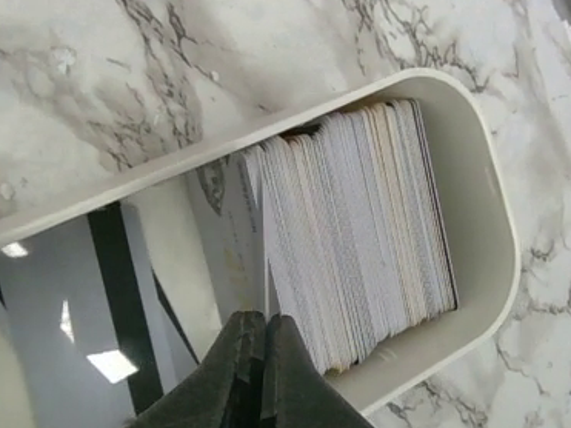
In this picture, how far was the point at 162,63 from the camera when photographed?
267mm

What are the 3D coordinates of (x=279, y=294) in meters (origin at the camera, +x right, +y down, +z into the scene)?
(-0.002, 0.029, 0.236)

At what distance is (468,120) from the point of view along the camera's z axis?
10.90 inches

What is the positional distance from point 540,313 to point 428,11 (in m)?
0.177

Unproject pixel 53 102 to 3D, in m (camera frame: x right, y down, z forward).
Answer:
(-0.085, -0.041, 0.247)

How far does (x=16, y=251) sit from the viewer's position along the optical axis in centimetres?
23.7

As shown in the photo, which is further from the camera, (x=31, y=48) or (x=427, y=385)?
(x=427, y=385)

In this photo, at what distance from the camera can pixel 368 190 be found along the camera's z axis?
0.836 feet

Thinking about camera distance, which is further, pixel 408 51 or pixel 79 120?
pixel 408 51

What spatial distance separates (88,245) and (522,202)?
0.769ft

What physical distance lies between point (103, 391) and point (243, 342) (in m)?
0.148

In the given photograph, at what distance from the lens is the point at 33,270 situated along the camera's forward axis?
0.785 ft

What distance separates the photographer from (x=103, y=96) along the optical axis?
25.5 cm

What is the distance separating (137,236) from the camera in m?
0.258

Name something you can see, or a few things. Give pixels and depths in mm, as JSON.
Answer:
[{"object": "credit cards", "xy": [359, 227], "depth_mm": 253}, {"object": "white tray", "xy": [493, 227], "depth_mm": 271}]

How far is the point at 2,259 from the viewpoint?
9.24 inches

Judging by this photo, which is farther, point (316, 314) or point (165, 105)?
point (165, 105)
